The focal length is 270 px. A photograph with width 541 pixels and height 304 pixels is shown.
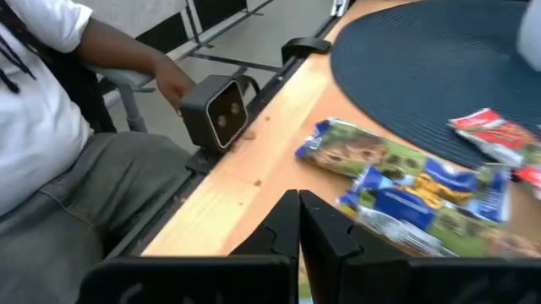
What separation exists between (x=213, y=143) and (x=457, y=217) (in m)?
0.160

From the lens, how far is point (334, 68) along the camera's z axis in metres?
0.299

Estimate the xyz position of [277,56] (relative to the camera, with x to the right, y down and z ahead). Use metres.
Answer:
(0.041, -0.702, 1.965)

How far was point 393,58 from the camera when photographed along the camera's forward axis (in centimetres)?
30.2

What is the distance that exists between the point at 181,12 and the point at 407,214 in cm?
240.1

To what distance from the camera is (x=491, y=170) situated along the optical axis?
153 millimetres

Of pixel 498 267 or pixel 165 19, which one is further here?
pixel 165 19

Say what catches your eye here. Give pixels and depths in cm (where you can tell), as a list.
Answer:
- seated person (51, 127)
- bars (397, 186): 15.5 cm

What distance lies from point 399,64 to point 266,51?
1883 millimetres

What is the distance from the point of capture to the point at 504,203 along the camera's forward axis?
0.153 metres

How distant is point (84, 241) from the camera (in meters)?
0.353

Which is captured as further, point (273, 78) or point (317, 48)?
point (317, 48)

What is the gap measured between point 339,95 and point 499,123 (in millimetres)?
128

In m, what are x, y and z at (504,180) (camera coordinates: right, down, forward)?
(0.130, 0.015, 0.152)

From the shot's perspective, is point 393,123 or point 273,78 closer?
point 393,123

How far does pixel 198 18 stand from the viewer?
89.84 inches

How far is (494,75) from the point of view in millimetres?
263

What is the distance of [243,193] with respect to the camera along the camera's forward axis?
7.60 inches
